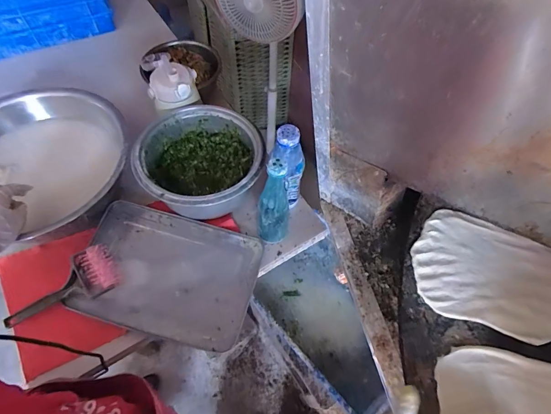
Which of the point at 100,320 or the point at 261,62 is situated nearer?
the point at 100,320

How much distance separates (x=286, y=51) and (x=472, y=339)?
1.320 meters

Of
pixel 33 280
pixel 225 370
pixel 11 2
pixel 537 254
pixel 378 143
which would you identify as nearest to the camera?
pixel 378 143

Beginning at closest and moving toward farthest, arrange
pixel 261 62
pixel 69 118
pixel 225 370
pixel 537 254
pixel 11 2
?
pixel 537 254 < pixel 69 118 < pixel 11 2 < pixel 225 370 < pixel 261 62

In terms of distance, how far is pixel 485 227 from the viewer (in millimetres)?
516

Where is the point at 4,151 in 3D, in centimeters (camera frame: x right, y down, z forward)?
(-60.8, -12.5, 75.4)

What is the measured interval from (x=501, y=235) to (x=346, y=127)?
295 millimetres

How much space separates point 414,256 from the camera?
0.514 meters

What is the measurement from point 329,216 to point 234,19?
2.255 ft

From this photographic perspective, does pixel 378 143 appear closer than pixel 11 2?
Yes

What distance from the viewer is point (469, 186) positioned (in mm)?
392

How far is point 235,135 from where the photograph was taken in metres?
0.755

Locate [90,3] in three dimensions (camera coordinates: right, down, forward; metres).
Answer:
(-0.537, -0.588, 0.973)

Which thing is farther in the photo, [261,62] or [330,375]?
[261,62]

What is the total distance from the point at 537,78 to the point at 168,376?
1.378m

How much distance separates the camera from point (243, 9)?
3.042 ft

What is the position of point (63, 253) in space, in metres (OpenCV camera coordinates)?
(-0.452, 0.100, 0.716)

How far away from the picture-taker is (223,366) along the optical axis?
1.271 meters

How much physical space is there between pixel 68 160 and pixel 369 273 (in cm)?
71.5

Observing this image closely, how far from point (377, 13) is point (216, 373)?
129.2 centimetres

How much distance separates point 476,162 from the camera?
13.99 inches

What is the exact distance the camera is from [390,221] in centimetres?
61.8

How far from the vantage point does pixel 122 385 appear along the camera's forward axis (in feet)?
1.454
